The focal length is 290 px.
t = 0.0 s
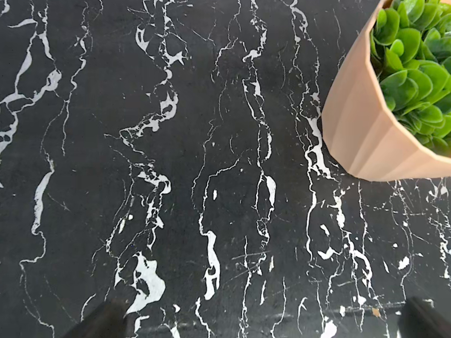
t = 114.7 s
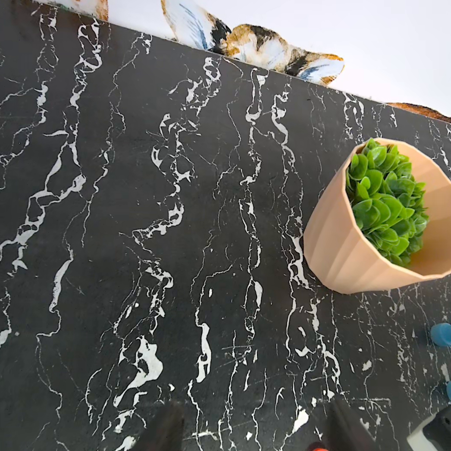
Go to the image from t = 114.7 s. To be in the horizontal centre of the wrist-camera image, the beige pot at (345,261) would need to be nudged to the left.
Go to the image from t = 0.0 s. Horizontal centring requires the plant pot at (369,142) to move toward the left.
